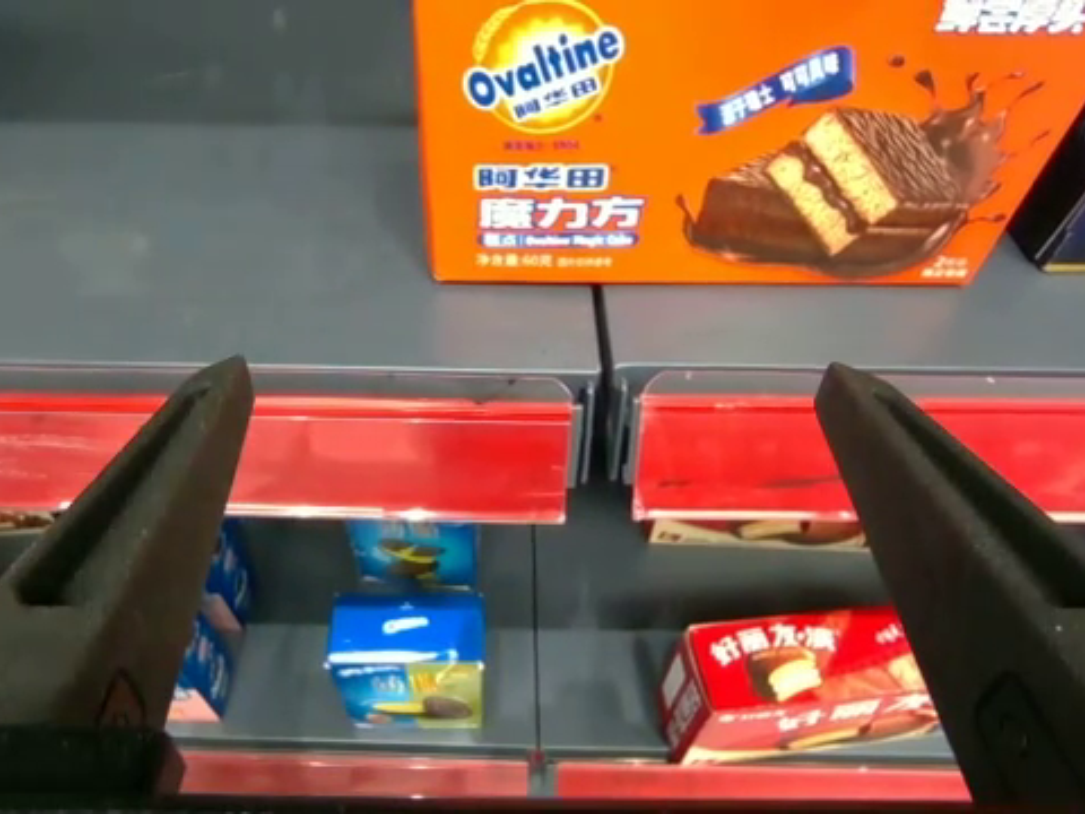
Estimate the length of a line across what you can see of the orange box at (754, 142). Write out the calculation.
Physical span ≈ 17.0 cm
Opposite edges: (421, 142), (1059, 142)
Span in pixels = 1059 − 421 = 638 px
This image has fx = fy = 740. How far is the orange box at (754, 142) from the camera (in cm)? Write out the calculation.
Depth = focal length × physical span ÷ span in pixels = 740 × 17.0 ÷ 638 = 19.7 cm
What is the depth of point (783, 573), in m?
0.614
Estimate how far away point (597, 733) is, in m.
0.545
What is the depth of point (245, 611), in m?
0.598
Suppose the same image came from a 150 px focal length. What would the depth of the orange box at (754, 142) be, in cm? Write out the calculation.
Depth = focal length × physical span ÷ span in pixels = 150 × 17.0 ÷ 638 = 4.0 cm
